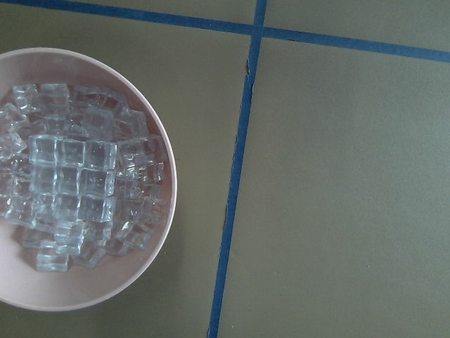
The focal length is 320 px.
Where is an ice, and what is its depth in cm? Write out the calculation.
Pixel: (50, 260)
Edges: (36, 256), (68, 256)
Apparent size = 68 − 36 = 32 px
Physical size ≈ 2.8 cm
Depth = focal length × physical size / apparent size = 320 × 2.8 / 32 = 28.0 cm
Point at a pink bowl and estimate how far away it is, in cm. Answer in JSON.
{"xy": [79, 288], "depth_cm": 28.1}
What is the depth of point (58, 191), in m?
0.288
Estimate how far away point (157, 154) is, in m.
0.284
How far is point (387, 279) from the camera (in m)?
0.342
